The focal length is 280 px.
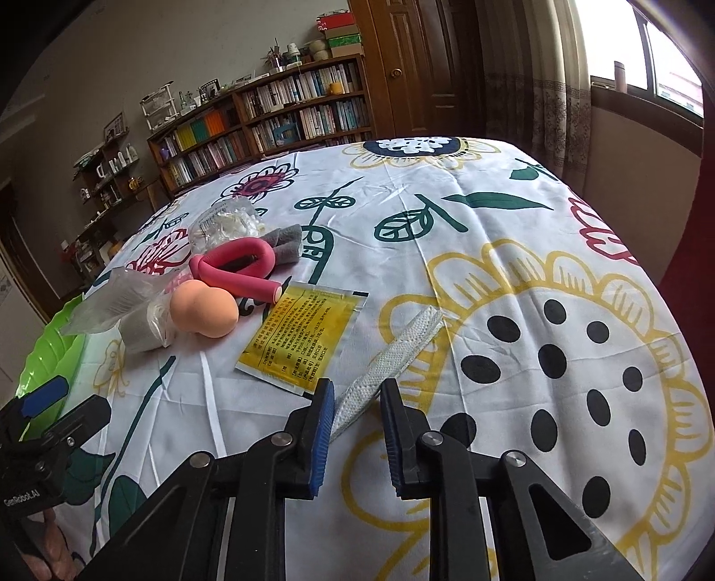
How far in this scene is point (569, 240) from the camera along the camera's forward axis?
6.94 inches

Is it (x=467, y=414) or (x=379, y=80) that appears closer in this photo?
(x=467, y=414)

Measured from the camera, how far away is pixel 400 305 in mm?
165

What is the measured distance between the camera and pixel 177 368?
0.537 feet

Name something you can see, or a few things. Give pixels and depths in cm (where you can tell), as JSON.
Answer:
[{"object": "white mesh strip", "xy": [402, 352]}, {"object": "peach sponge", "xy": [203, 308], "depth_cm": 15.6}, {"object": "pink foam curler", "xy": [241, 264], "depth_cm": 19.3}, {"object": "yellow sachet", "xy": [304, 335], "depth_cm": 15.9}]

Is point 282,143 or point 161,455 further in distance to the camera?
point 282,143

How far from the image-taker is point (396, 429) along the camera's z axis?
0.272ft

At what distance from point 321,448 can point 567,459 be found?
4.33 inches

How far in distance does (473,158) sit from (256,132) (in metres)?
1.731

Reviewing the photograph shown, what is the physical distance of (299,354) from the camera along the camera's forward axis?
151 millimetres

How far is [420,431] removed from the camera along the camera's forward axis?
8.3cm

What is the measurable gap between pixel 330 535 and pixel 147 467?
0.406 feet

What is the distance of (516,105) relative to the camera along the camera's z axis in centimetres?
103.5

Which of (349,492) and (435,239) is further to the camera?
(435,239)

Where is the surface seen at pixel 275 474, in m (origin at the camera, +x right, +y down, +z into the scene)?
(-0.022, 0.042, 0.062)

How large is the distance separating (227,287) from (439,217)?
17.8 cm

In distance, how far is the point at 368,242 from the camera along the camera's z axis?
0.212 m

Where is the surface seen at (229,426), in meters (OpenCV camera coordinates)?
(-0.072, 0.061, 0.130)
